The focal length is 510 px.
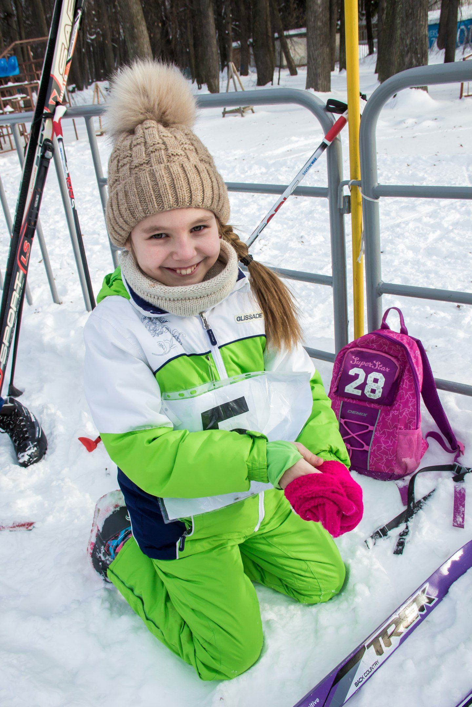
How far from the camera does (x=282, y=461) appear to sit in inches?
50.3

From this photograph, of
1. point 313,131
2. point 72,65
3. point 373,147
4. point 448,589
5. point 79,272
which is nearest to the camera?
point 448,589

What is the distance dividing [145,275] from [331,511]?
815mm

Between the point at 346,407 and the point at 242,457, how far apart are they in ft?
3.26

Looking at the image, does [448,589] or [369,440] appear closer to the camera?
[448,589]

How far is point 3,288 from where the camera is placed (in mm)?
2576

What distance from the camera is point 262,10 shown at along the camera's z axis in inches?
675

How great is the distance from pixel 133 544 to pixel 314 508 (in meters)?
0.79

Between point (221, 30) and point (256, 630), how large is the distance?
30.6 meters

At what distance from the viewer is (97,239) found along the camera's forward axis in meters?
5.38

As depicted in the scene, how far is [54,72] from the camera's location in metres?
2.53

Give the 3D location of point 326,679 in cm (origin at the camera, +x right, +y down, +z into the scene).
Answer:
(24, 88, 138)

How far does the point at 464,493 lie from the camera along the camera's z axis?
1.98m

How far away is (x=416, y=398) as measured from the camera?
206 cm

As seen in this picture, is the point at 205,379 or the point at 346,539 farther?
the point at 346,539

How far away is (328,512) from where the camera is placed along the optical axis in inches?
48.6

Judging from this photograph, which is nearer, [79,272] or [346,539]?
[346,539]

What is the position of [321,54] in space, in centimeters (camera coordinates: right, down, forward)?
(186, -656, 1124)

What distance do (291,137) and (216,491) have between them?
311 inches

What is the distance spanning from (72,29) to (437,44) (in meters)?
24.4

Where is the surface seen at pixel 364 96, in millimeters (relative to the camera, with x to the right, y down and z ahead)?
(502, -1006, 2006)

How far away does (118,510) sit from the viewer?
75.2 inches

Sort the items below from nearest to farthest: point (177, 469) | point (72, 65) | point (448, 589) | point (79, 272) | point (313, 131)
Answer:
point (177, 469), point (448, 589), point (79, 272), point (313, 131), point (72, 65)
